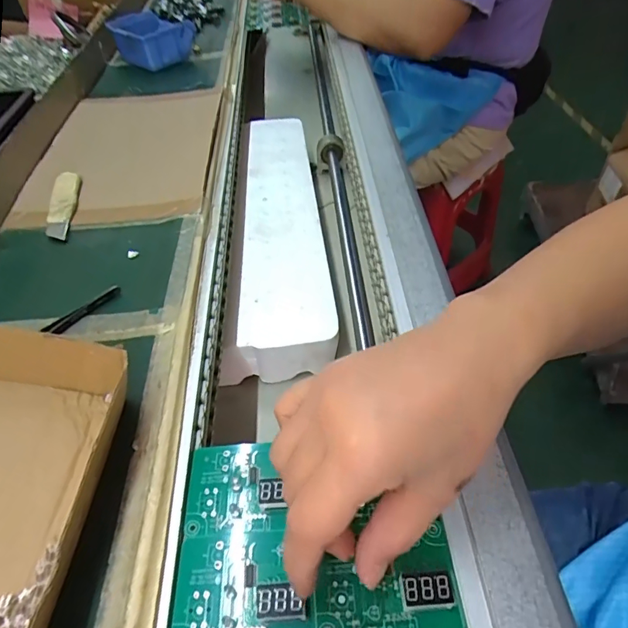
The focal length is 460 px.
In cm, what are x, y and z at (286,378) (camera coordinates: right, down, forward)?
(-2.6, 6.1, 42.9)

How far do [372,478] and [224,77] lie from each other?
65.8 centimetres

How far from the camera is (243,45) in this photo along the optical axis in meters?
0.81

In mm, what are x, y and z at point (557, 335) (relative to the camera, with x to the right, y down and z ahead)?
(122, 11, 228)

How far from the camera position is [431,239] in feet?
1.25

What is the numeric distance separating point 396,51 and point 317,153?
344 millimetres

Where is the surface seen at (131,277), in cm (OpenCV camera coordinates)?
(-14.9, -3.0, 37.2)

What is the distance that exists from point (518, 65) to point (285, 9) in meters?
0.46

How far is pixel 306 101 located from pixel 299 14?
0.597 ft

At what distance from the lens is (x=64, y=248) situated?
405 mm

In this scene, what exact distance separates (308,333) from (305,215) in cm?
17.9

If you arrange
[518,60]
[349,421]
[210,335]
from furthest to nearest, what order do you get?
1. [518,60]
2. [210,335]
3. [349,421]

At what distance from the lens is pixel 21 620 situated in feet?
0.68

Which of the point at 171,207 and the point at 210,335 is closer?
the point at 210,335

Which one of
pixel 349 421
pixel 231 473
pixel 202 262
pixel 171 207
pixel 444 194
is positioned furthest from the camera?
pixel 444 194

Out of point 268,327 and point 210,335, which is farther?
point 268,327

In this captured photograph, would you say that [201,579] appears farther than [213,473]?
No

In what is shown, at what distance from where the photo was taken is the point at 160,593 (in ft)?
0.73

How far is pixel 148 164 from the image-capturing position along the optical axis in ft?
1.60

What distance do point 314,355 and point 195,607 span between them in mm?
220

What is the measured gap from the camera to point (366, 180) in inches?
18.07

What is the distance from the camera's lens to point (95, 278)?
1.234ft

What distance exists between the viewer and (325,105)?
0.75m
